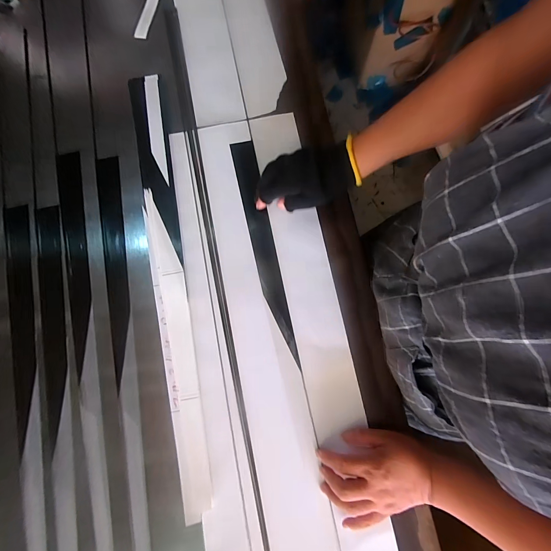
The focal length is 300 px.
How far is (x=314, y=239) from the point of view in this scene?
0.466m

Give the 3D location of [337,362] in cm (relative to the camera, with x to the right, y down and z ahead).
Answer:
(8.9, 12.5, 42.7)

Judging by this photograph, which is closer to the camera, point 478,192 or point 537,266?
point 537,266

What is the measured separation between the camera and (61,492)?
40.7cm

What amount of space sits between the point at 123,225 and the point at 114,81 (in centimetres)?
26.5

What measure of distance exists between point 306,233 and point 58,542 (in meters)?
0.549

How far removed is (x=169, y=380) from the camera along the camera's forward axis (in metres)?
0.431

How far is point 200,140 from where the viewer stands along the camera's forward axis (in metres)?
0.520

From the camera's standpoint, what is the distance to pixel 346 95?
140.5 centimetres

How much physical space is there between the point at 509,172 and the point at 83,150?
0.588 m

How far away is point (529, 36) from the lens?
0.235 metres

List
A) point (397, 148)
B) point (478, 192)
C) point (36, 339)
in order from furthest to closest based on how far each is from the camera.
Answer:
point (36, 339) > point (397, 148) > point (478, 192)

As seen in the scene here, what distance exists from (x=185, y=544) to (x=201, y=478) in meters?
0.087

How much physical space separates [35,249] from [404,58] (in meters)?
1.491

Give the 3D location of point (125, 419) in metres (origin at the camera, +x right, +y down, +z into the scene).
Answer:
(-0.213, 0.206, 0.421)

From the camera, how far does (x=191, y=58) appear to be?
56.0cm

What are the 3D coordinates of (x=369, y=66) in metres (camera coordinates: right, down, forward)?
(0.426, -0.943, 1.334)

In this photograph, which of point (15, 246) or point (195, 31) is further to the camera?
point (195, 31)

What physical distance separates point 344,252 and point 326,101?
122.1 centimetres

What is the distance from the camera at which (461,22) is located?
1.077 m

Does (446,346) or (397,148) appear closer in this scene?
(446,346)

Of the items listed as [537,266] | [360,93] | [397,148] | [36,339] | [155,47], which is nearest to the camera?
[537,266]

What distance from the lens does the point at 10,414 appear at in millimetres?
433
